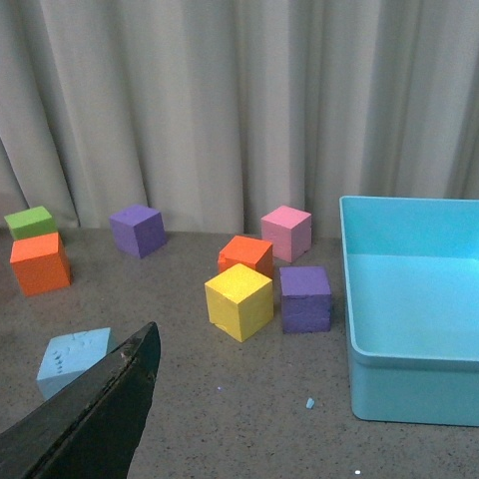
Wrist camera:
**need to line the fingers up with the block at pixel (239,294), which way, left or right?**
left

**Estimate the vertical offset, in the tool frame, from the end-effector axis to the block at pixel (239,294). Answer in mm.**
213 down

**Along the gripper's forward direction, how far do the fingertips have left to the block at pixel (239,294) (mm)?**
295

